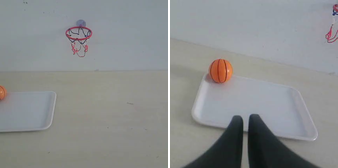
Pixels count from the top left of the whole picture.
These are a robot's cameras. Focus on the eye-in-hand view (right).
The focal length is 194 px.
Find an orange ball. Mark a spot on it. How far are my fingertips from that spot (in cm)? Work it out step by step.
Where the fingertips would meet: pixel (248, 137), depth ≈ 12.0 cm
Orange ball: pixel (221, 70), depth ≈ 47.1 cm
Ahead = object depth − fingertip depth = 47.1 − 12.0 = 35.1 cm
Right of the fingertips ≈ -6.2 cm
Down from the fingertips ≈ -6.9 cm
Straight-line distance = √(ahead² + right² + down²) = √(35.1² + (-6.2)² + (-6.9)²) = 36.3 cm
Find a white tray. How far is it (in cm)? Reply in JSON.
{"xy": [254, 104], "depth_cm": 45.4}
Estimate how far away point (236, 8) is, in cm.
60.4
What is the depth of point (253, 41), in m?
0.659
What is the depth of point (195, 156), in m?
0.304
